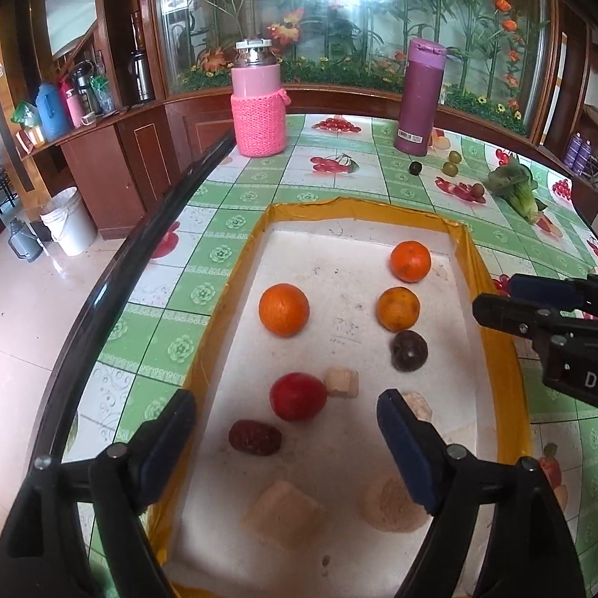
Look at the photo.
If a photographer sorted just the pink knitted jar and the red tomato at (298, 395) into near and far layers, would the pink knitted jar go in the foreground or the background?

the background

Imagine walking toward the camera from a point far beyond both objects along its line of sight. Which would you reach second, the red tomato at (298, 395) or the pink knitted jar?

the red tomato

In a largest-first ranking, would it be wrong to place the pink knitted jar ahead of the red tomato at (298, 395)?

no

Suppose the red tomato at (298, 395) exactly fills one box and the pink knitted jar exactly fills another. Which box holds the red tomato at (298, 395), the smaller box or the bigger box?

the smaller box

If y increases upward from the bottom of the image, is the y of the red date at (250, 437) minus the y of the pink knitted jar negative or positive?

negative

